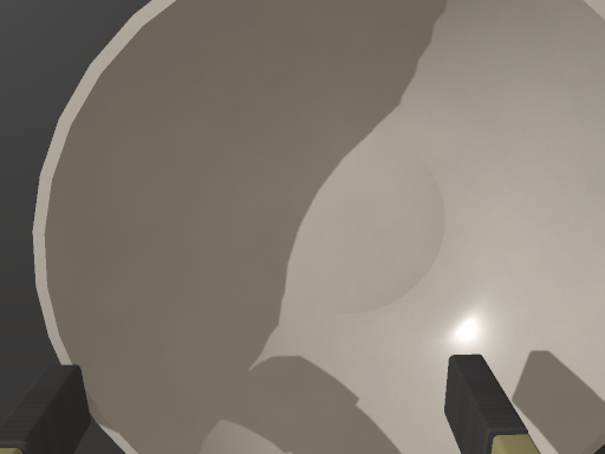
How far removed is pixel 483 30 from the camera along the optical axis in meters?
0.137

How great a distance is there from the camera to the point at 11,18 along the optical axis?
0.553 feet

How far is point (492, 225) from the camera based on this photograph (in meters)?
0.181

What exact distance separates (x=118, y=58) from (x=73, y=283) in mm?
65

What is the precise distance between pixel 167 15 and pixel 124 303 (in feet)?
0.294

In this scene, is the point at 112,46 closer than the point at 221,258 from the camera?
Yes

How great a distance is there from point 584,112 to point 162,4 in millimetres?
114

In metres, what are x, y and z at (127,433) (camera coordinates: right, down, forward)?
(-0.052, 0.062, 0.150)

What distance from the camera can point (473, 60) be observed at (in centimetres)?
14.8

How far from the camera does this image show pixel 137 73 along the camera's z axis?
0.417 ft

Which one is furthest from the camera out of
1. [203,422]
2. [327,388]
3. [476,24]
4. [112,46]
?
[327,388]

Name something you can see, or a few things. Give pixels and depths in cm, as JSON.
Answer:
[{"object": "bowl", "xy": [331, 224], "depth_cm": 18.7}]

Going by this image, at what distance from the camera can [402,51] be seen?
0.152 metres

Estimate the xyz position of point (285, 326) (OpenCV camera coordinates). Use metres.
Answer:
(-0.007, 0.039, 0.197)

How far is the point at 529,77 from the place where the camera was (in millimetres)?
143

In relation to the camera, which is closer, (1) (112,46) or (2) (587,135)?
(1) (112,46)

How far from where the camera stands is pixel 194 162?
0.167 meters

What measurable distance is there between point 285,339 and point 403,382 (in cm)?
4.8
